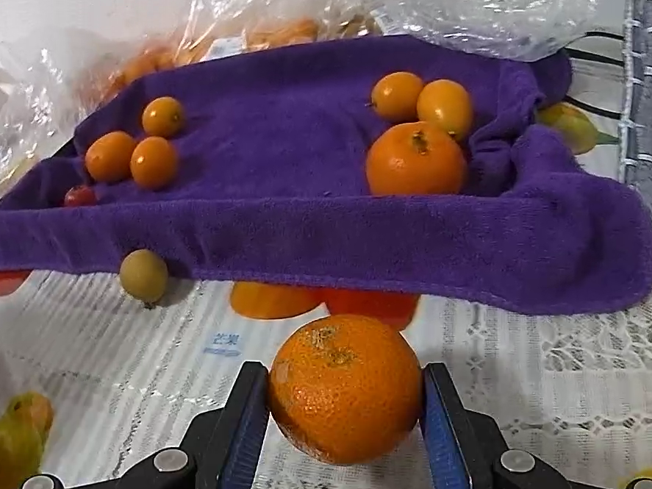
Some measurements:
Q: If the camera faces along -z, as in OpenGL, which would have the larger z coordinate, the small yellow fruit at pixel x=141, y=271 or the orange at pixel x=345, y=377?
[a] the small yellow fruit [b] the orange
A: b
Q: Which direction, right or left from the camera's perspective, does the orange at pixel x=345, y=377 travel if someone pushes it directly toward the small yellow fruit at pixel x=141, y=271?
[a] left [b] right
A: a
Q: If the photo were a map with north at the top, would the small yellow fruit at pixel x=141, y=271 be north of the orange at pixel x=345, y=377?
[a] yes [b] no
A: a
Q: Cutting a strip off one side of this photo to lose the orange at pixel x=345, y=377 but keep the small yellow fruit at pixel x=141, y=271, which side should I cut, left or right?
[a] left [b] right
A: b
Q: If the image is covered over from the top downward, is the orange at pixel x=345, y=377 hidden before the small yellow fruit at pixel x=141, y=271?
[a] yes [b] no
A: b
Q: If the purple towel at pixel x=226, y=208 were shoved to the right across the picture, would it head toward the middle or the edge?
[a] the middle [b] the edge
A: a
